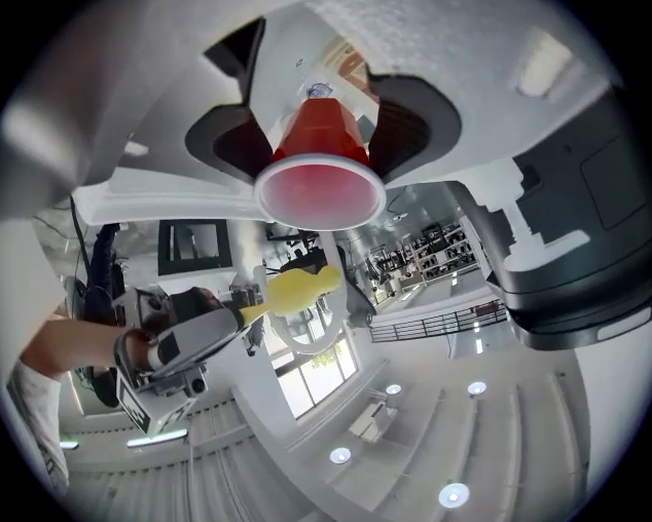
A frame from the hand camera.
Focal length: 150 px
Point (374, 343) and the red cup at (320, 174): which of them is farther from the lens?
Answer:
Point (374, 343) is farther.
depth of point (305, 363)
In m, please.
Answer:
Its depth is about 4.30 m.
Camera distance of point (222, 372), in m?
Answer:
Estimated at 2.77 m.
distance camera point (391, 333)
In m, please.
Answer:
Close to 5.39 m.
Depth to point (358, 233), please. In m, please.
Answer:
Approximately 2.41 m.
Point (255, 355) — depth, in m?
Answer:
It's about 3.41 m away.
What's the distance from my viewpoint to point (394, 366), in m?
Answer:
Estimated at 5.10 m.
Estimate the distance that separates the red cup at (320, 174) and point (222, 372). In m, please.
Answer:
4.53 m
